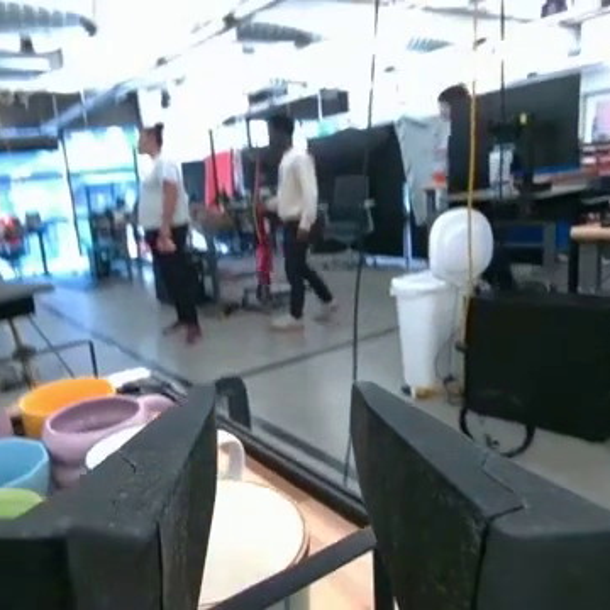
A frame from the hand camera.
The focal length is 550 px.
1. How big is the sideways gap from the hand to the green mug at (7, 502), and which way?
15cm to the left, roughly.
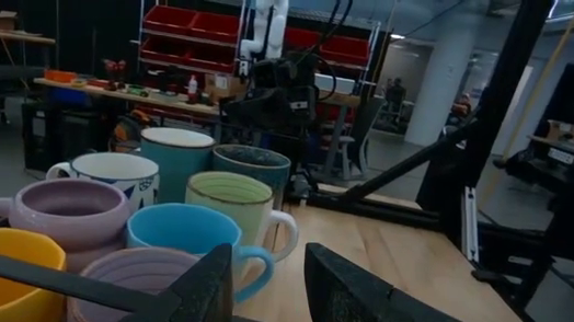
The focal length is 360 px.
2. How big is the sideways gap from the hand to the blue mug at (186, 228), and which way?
6cm to the left, roughly.
